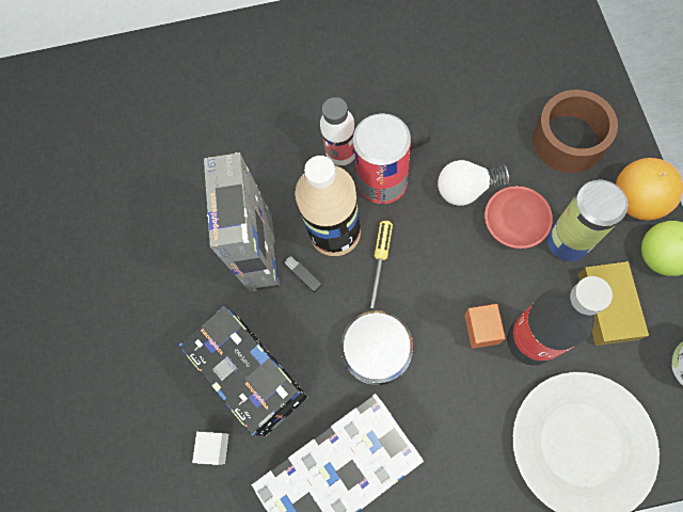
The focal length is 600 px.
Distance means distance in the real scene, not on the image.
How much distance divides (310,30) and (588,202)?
48.6cm

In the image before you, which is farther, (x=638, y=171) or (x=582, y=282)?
(x=638, y=171)

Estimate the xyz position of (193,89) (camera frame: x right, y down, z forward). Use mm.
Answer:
(-212, -240, 865)

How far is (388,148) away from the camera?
0.68 metres

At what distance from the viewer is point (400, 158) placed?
677 millimetres

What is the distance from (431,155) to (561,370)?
0.32 metres

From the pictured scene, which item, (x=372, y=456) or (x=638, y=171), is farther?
(x=638, y=171)

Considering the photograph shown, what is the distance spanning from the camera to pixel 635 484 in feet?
2.12

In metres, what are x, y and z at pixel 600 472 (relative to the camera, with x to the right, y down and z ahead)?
(0.291, 0.243, 0.663)

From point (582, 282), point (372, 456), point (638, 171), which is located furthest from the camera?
point (638, 171)

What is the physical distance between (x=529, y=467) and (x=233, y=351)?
1.165 ft

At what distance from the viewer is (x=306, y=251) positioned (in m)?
0.78

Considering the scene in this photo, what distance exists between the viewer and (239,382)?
0.65 metres

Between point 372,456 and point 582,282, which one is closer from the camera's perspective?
point 582,282

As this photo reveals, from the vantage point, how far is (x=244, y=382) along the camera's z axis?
2.134 ft

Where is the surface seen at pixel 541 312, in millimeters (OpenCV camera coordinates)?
(195, 55, 576)

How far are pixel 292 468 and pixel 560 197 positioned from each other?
47.4cm

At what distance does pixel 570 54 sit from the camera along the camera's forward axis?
0.84 m

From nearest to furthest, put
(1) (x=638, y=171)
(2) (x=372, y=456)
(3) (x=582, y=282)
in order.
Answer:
1. (3) (x=582, y=282)
2. (2) (x=372, y=456)
3. (1) (x=638, y=171)

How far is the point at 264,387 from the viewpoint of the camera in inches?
25.47

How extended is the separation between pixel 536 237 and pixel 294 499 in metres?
0.42

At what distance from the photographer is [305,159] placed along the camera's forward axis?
816mm
